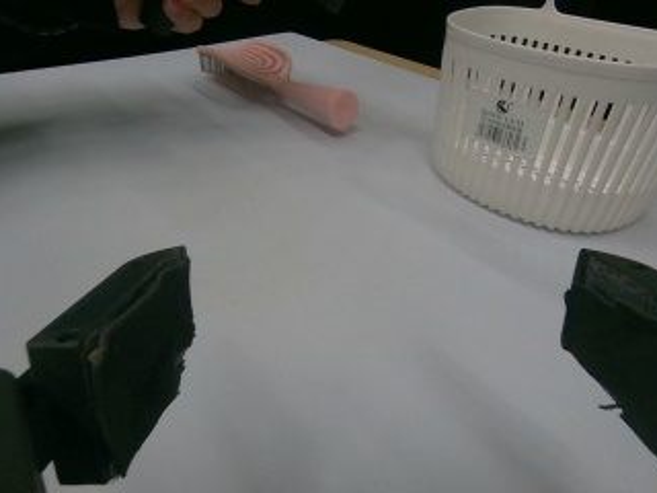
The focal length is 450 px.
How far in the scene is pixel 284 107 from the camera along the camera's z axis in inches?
16.88

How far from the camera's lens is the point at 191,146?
35.6 cm

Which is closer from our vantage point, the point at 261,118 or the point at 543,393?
the point at 543,393

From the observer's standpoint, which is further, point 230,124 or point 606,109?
point 230,124

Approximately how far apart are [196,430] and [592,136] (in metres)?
0.234

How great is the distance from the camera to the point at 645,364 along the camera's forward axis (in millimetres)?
74

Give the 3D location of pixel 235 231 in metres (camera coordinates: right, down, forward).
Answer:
(-0.055, -0.009, 0.266)

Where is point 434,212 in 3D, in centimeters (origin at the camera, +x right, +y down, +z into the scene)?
(6.8, -2.2, 28.7)

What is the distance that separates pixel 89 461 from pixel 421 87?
492 millimetres

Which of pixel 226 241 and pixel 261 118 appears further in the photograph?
pixel 261 118

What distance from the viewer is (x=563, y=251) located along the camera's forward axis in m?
0.256

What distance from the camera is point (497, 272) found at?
0.790 feet

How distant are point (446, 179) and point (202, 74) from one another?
0.329m

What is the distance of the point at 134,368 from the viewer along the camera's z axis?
69 millimetres

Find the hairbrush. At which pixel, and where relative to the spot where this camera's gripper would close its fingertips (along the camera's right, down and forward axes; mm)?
(272, 79), offset (-62, -162, 301)

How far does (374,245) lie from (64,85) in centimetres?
40.4

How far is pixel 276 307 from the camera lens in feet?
0.709

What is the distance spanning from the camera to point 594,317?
0.284 feet
